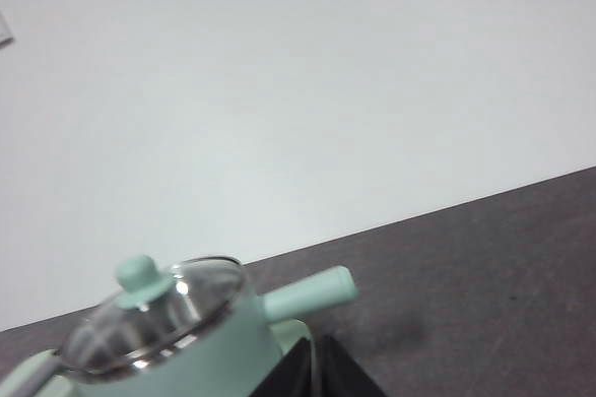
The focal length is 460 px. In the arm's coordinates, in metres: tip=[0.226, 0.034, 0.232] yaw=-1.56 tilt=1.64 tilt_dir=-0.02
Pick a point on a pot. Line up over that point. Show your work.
Pot: at (179, 391)
Where the gripper would land: below the picture
Offset right in the picture ≈ -0.135 m
Offset up in the picture ≈ 0.167 m
Picture right, in the arm's axes = (cos(yaw), sin(yaw)) = (cos(-1.56), sin(-1.56)) = (0.011, -1.000)
Picture up, in the arm's axes = (-sin(yaw), cos(yaw)) = (1.000, 0.011)
Move = offset right * picture right + offset up * picture up = -0.135 * (0.011, -1.000) + 0.167 * (1.000, 0.011) = (0.166, 0.137) m
Target = tip + move = (0.226, 0.034) + (0.166, 0.137) = (0.392, 0.171) m
Length of the move = sqrt(0.166^2 + 0.137^2) = 0.215 m
Lined up before moving (within 0.02 m)? 0.215 >= 0.02, so no
